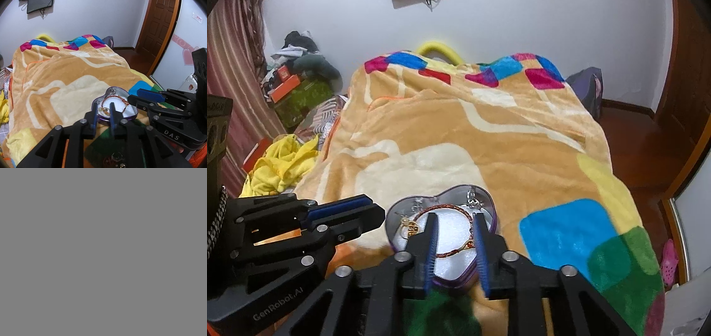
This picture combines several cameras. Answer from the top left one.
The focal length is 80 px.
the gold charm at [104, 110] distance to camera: 168mm
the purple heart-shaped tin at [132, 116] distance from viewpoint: 152mm
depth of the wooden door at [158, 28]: 1164mm
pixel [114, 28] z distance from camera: 1388mm
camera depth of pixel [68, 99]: 203mm
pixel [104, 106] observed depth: 180mm
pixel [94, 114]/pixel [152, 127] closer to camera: Pixel [152, 127]
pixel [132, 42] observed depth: 1910mm
